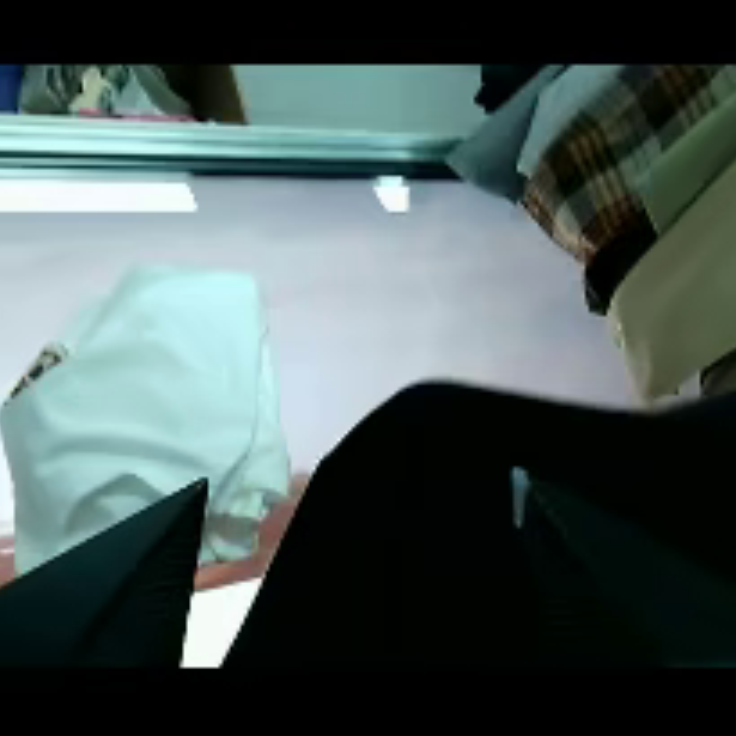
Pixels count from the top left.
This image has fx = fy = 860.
- point column 227, row 242-to-point column 321, row 87 depth gap: 68.4 cm.
- estimated depth of point column 579, row 156: 104.1 cm.
- point column 497, row 368 distance from viewpoint: 128.2 cm.
- 3D distance between point column 375, row 235 and point column 579, row 156: 27.4 cm.
- estimated depth of point column 375, row 235: 114.1 cm.
